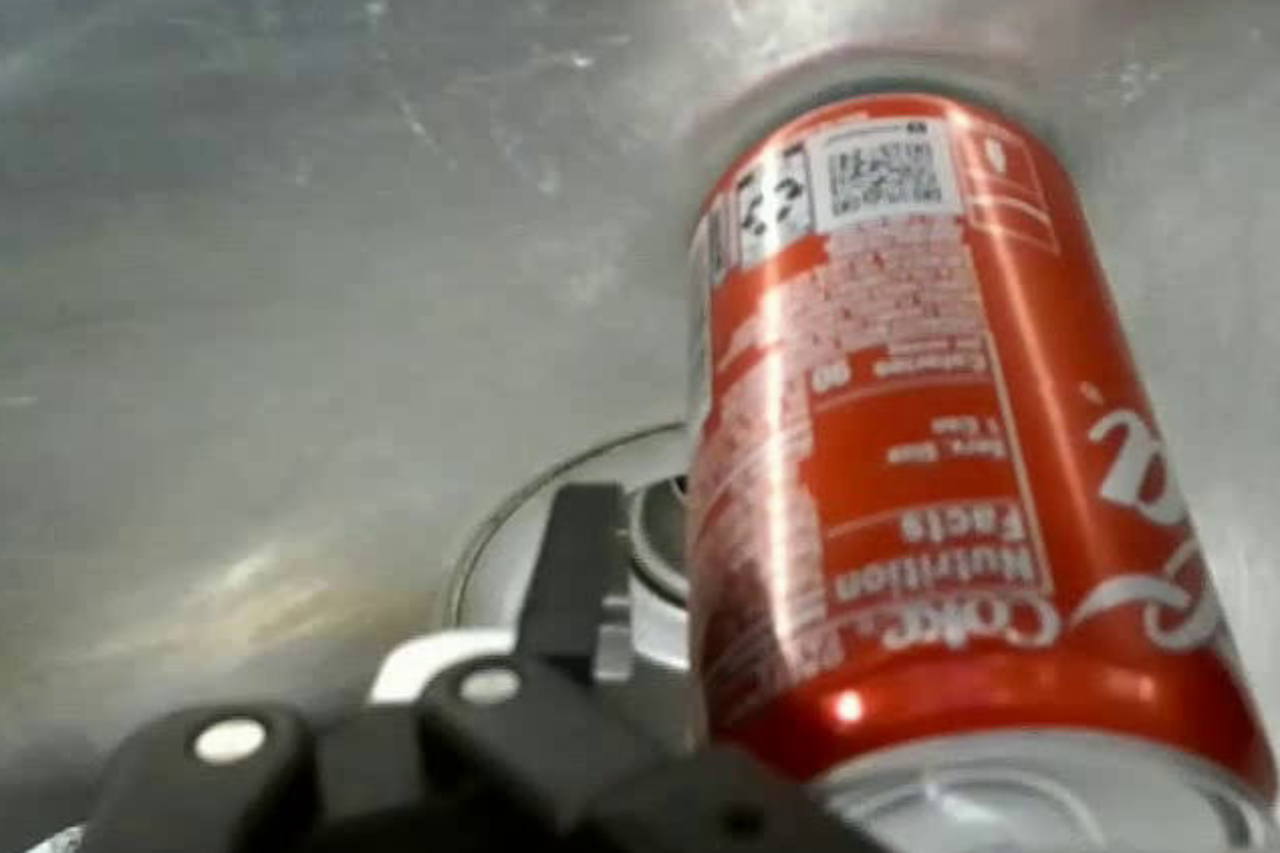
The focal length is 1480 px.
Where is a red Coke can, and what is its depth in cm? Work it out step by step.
Location: (893, 422)
Edge pixels: (688, 598), (1159, 433)
Size in the image = sqrt((1159 - 688)^2 + (598 - 433)^2) = 499 px
True size ≈ 5.2 cm
Distance from the camera = focal length * true size / size in the image = 1480 * 5.2 / 499 = 15.4 cm
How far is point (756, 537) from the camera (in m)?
0.147
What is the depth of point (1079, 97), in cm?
18.9
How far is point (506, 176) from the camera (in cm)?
19.1
